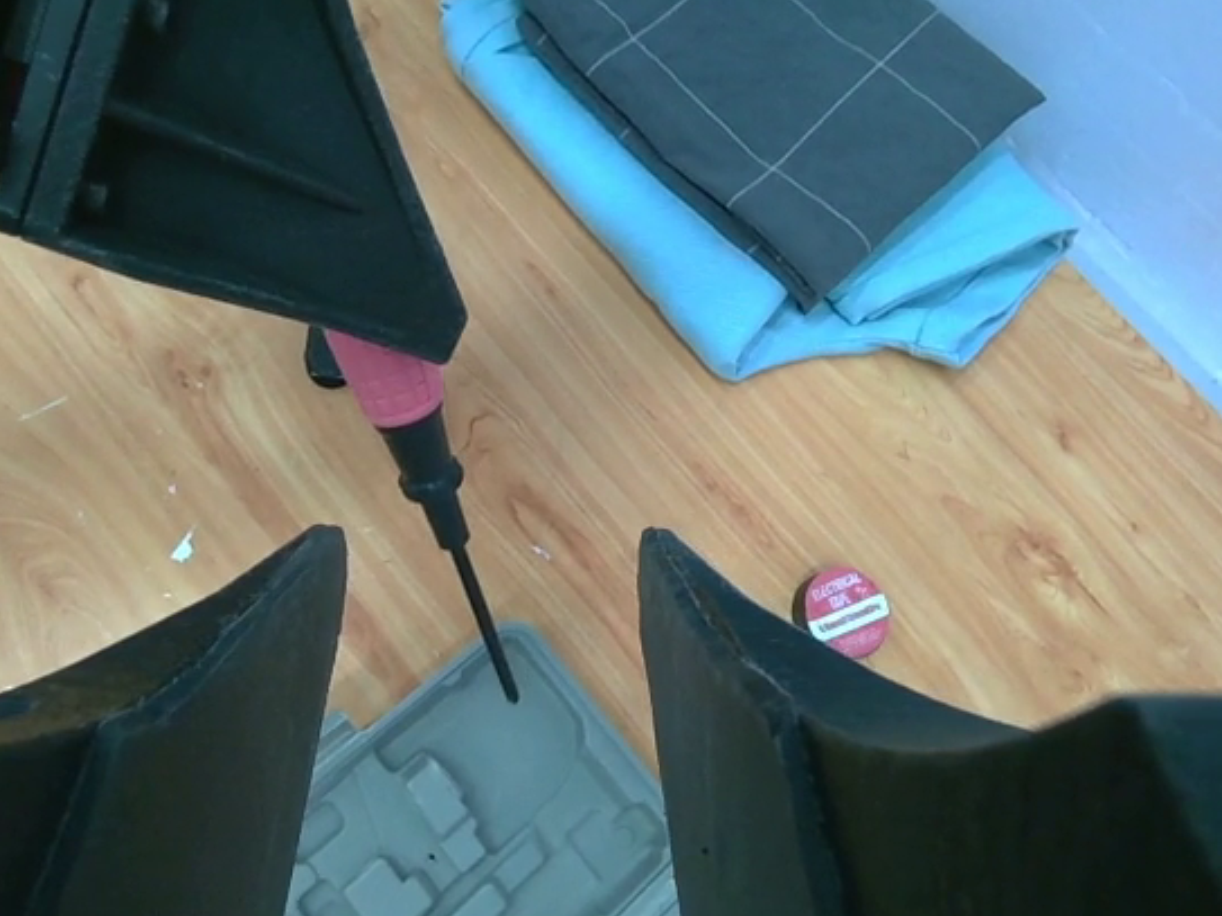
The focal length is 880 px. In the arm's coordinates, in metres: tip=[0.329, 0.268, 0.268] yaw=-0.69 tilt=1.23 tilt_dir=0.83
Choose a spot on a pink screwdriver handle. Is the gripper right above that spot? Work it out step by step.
Pink screwdriver handle: at (394, 385)
Where the gripper would land: (429, 676)
Offset right in the image ~ -0.018 m
Offset up in the image ~ 0.042 m
Image right, in the arm's axes = (cos(yaw), sin(yaw)) = (cos(-0.69), sin(-0.69)) = (0.771, -0.637)
Image up, in the arm's axes = (-sin(yaw), cos(yaw)) = (0.637, 0.771)
Move = offset right * image right + offset up * image up = -0.018 * (0.771, -0.637) + 0.042 * (0.637, 0.771) = (0.013, 0.044) m
Target = tip + move = (0.329, 0.268) + (0.013, 0.044) = (0.342, 0.312) m
Distance to move = sqrt(0.013**2 + 0.044**2) = 0.046 m
Lined up (within 0.02 m)? 0.046 >= 0.02, so no
